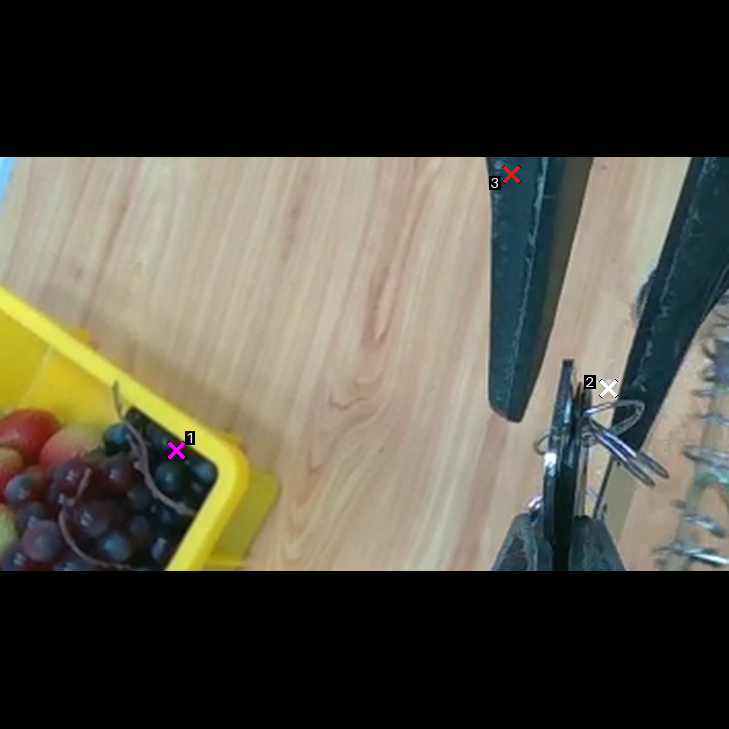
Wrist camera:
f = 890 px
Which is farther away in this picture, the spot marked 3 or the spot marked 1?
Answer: spot marked 1
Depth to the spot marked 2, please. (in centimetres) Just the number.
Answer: 46.1
